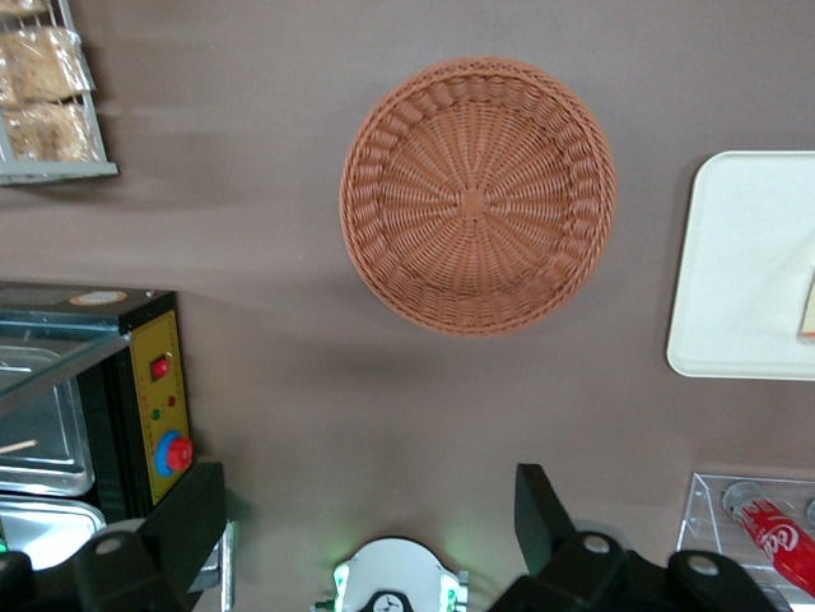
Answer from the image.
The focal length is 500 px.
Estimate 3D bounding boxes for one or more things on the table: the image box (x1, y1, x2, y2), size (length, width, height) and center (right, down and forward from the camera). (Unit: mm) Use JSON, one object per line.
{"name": "round wicker basket", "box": [340, 57, 616, 337], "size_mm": [283, 283, 59], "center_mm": [74, -113, 554]}

